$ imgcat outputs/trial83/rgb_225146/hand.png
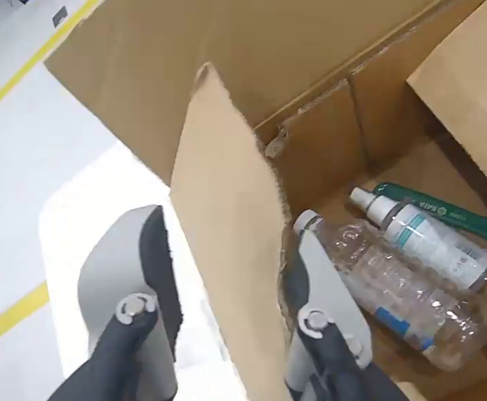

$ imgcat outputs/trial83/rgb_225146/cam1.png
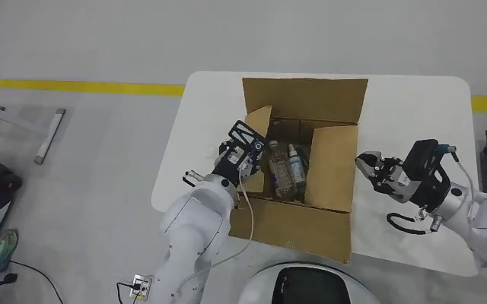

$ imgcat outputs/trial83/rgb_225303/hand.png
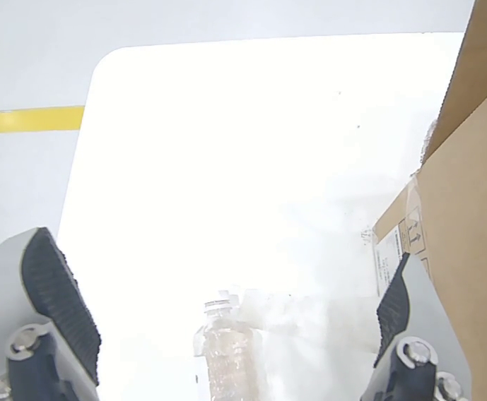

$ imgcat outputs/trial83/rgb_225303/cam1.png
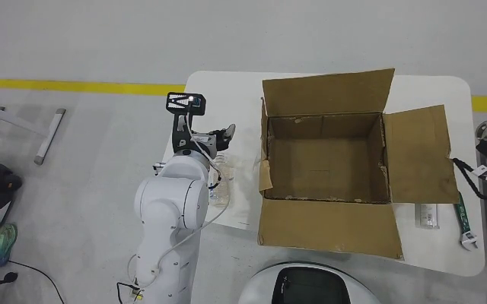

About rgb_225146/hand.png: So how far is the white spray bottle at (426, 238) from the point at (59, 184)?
1.66 m
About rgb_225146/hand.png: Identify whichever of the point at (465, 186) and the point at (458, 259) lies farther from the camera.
the point at (465, 186)
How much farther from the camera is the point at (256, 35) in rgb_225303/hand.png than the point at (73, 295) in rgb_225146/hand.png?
0.78 m
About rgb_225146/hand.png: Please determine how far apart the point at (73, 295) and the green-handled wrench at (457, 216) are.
0.51 m
